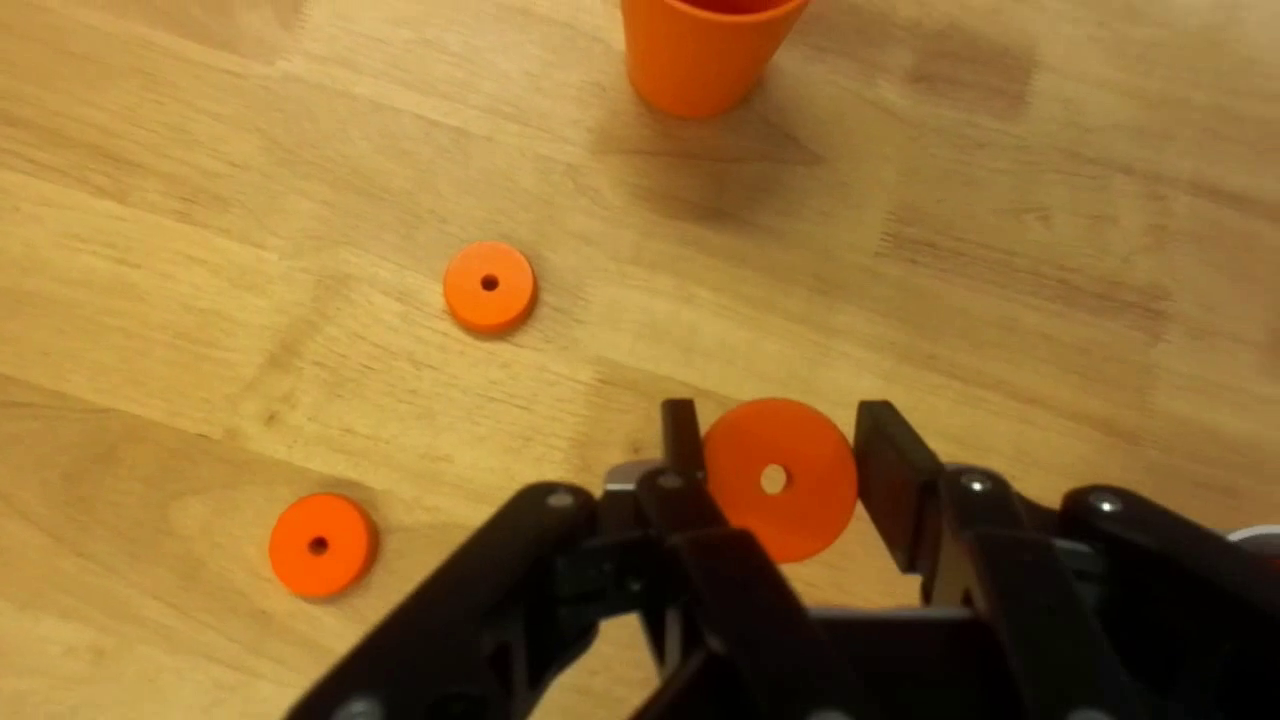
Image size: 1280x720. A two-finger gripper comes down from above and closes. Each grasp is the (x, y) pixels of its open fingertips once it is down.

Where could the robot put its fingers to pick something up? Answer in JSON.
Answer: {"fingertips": [[422, 318], [558, 265]]}

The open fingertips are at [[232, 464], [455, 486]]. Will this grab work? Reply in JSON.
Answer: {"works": false, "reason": "slips"}

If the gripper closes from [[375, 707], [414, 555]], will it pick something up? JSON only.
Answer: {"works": false, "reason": "misses"}

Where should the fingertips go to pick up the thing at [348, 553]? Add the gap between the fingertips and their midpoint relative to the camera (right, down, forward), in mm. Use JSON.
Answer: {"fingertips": [[321, 467], [333, 622]], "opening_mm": 57, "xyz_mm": [-118, 67, 274]}

